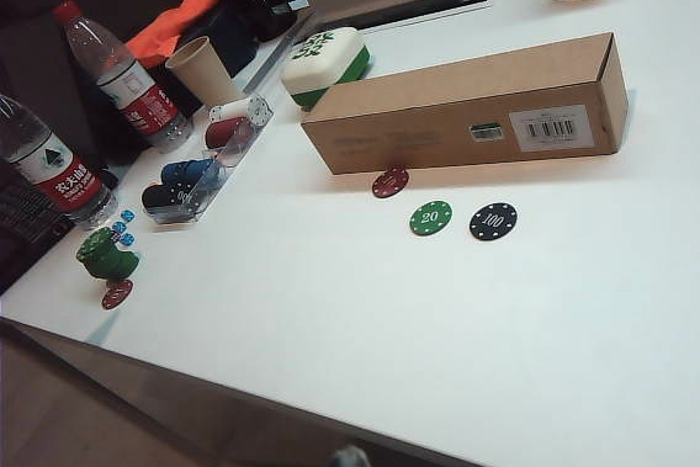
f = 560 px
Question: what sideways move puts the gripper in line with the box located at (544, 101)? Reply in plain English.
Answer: The left-right offset of the box located at (544, 101) with respect to the end effector is 10.9cm to the right.

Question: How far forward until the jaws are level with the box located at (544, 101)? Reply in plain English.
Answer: For the fingertips to be even with the box located at (544, 101), the arm must advance 35.6cm.

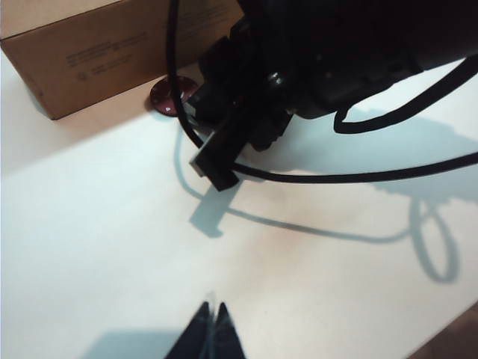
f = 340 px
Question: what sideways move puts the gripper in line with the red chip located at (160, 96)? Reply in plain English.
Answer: The left-right offset of the red chip located at (160, 96) with respect to the end effector is 5.7cm to the left.

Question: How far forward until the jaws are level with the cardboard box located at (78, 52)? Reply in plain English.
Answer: For the fingertips to be even with the cardboard box located at (78, 52), the arm must advance 16.5cm.

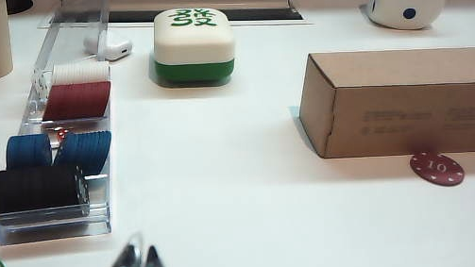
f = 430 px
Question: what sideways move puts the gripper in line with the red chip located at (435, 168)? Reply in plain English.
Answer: The left-right offset of the red chip located at (435, 168) with respect to the end effector is 20.9cm to the right.

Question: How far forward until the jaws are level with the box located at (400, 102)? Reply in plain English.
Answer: For the fingertips to be even with the box located at (400, 102), the arm must advance 22.5cm.

